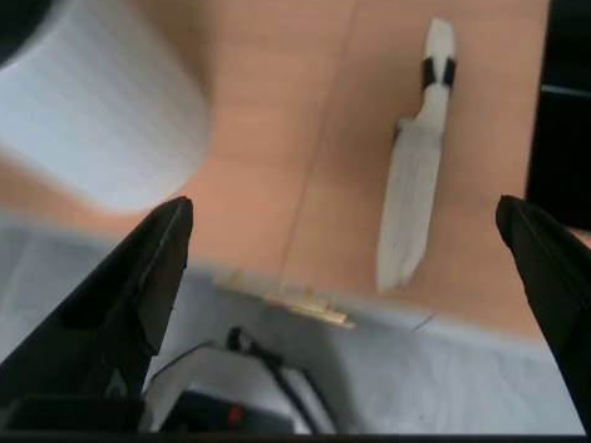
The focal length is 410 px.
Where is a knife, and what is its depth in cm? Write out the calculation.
Position in the image: (413, 180)
Endpoints: (391, 152), (440, 159)
Size in pixels = √((440 − 391)² + (159 − 152)²) = 49 px
Physical size ≈ 4.5 cm
Distance = focal length × physical size / size in pixels = 410 × 4.5 / 49 = 37.7 cm
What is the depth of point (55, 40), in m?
0.251
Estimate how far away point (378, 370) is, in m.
1.079
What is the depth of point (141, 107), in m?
0.331
